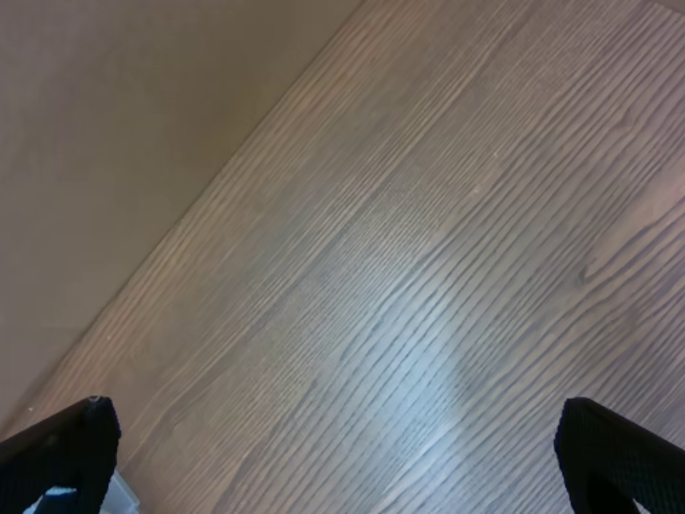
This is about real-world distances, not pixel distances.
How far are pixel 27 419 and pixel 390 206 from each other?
0.52 meters

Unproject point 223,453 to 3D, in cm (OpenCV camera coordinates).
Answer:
(-12.6, 20.8, 48.5)

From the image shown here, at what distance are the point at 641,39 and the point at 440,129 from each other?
20.6 cm

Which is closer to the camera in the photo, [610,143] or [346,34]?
[610,143]

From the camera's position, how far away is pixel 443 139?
19.21 inches

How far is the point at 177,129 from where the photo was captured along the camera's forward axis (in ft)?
1.52

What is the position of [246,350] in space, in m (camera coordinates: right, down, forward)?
(-0.105, 0.102, 0.501)

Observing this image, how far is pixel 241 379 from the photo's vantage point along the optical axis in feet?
1.63

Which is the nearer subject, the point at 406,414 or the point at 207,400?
the point at 406,414

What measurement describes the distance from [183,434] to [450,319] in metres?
0.31

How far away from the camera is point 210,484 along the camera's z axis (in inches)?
18.99

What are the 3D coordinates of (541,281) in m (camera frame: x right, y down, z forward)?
(0.185, 0.023, 0.434)

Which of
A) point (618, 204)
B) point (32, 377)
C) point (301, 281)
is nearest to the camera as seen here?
point (618, 204)

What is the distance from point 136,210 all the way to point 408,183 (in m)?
0.29

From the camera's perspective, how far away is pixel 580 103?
45.7 cm

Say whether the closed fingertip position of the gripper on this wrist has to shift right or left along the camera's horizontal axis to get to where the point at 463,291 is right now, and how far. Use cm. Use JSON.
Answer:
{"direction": "right", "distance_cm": 11.9}

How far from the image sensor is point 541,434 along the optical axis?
16.11 inches

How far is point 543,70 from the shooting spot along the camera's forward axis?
47.3 centimetres

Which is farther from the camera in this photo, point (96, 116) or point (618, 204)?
point (618, 204)

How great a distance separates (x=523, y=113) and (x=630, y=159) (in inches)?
4.21

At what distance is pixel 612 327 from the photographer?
0.41m

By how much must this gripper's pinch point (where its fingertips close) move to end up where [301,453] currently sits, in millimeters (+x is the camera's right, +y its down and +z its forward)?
(-38, 162, 368)

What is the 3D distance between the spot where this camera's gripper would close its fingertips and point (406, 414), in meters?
0.37

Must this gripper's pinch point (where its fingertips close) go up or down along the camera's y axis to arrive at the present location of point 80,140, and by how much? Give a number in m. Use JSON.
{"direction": "up", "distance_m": 0.135}

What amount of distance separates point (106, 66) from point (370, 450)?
412mm

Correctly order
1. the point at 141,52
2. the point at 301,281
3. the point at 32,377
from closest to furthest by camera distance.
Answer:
the point at 141,52, the point at 301,281, the point at 32,377

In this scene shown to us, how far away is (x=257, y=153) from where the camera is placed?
54.7cm
